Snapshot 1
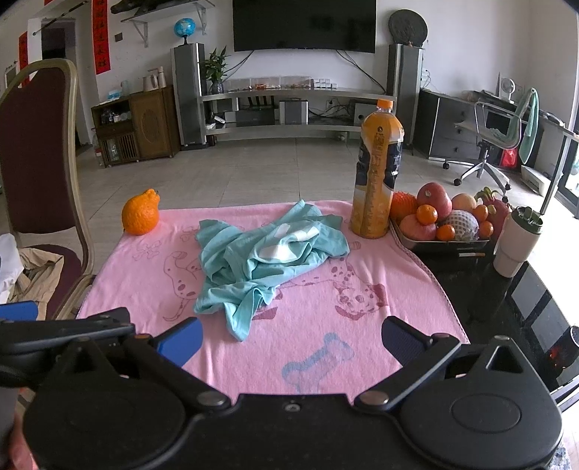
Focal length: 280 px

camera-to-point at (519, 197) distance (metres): 1.634
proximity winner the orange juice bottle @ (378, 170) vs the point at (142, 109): orange juice bottle @ (378, 170)
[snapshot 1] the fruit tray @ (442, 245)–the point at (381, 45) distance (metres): 2.208
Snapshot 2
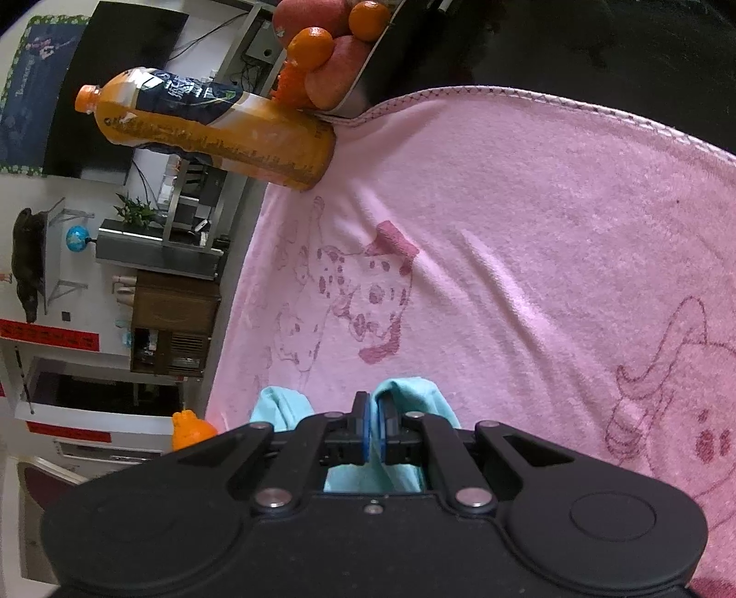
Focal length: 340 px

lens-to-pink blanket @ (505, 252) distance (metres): 0.168
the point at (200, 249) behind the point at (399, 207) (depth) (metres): 1.754
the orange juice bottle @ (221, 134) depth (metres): 0.269
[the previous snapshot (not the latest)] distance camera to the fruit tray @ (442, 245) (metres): 0.509
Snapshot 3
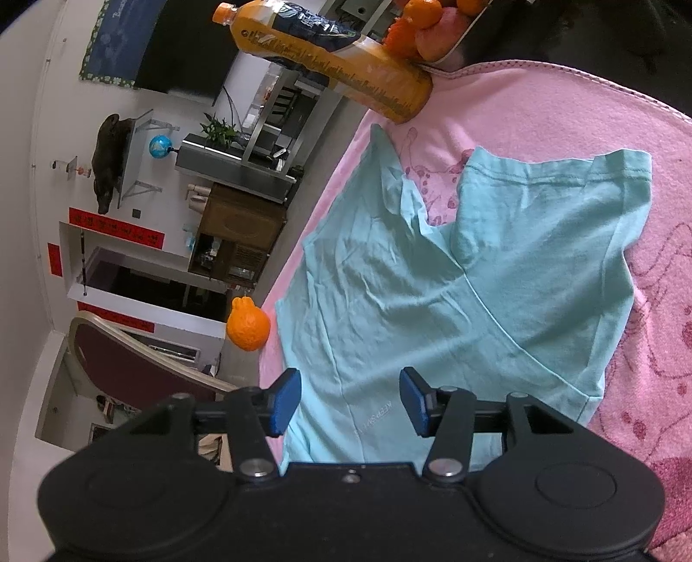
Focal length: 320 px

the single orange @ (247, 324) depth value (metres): 0.628
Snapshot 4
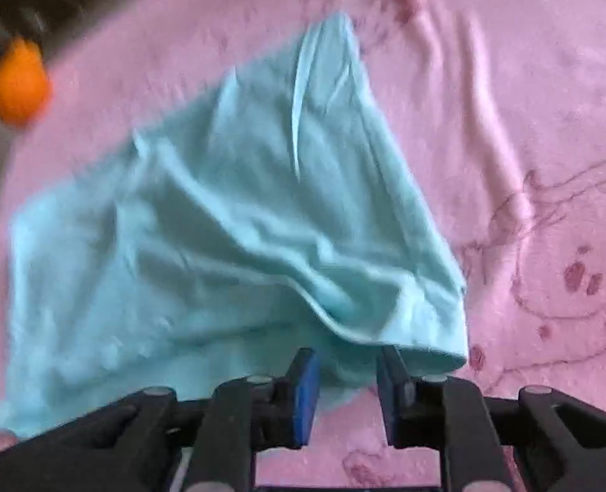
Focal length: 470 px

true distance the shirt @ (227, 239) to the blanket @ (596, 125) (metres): 0.207
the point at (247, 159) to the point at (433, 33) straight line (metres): 0.139
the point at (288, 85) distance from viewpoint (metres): 0.289
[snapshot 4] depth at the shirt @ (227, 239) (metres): 0.273
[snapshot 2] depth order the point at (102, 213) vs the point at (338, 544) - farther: point at (102, 213)
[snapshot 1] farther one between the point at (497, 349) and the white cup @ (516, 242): white cup @ (516, 242)
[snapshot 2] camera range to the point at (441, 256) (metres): 0.203
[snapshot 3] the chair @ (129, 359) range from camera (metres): 0.580
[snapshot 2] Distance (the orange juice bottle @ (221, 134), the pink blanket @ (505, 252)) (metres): 0.277
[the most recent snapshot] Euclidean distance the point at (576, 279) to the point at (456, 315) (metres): 0.053
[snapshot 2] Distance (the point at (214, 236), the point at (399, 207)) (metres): 2.220
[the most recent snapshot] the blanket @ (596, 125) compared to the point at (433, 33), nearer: blanket @ (596, 125)
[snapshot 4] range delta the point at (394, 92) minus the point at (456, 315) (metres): 0.071
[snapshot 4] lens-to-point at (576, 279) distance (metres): 0.170
